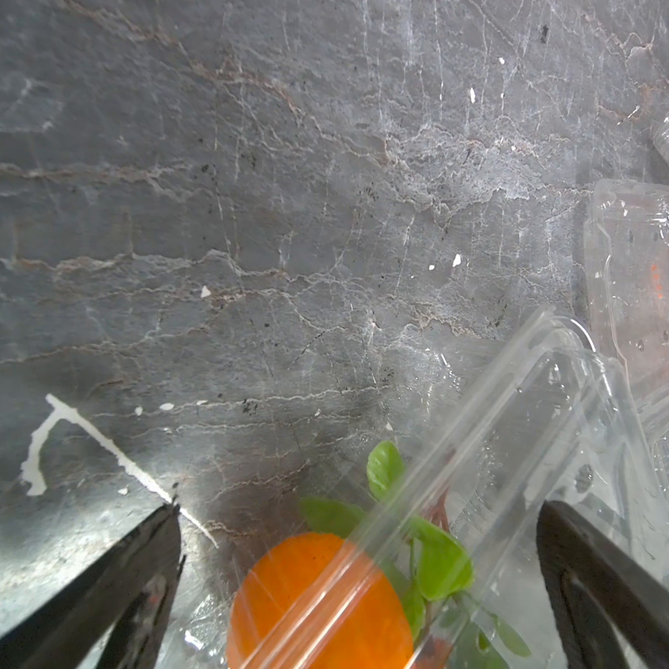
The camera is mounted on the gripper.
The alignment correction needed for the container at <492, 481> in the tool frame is 7.4 centimetres right and 8.5 centimetres down.
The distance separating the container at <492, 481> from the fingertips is 14.3 centimetres.
